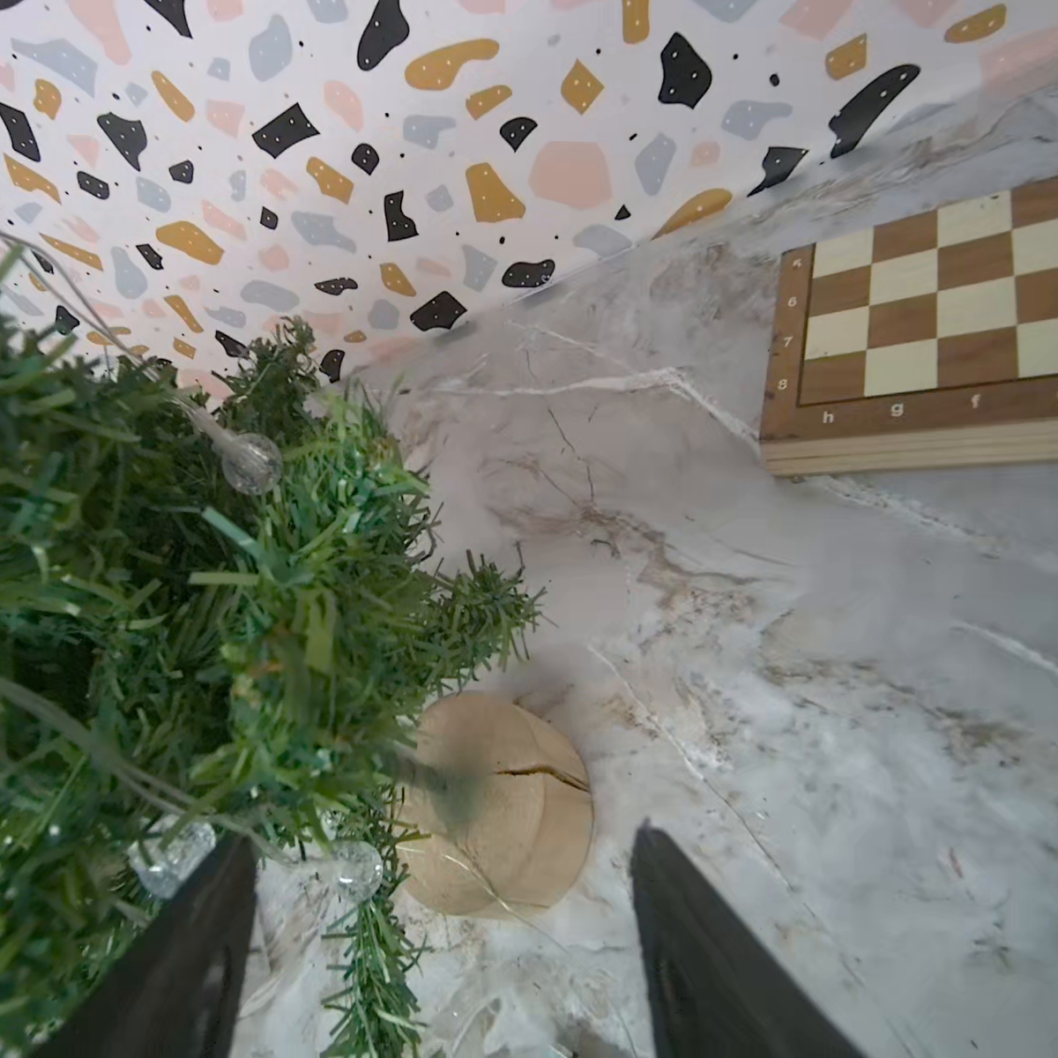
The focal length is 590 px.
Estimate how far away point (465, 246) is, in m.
0.518
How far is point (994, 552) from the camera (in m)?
0.241
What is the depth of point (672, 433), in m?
0.361
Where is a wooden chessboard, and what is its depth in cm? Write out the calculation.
Position in the image: (1034, 310)
Edge pixels: (1025, 185), (1043, 457)
Apparent size = sqrt((1043 - 1025)^2 + (457 - 185)^2) = 273 px
Physical size ≈ 12.2 cm
Depth = focal length * physical size / apparent size = 590 * 12.2 / 273 = 26.4 cm
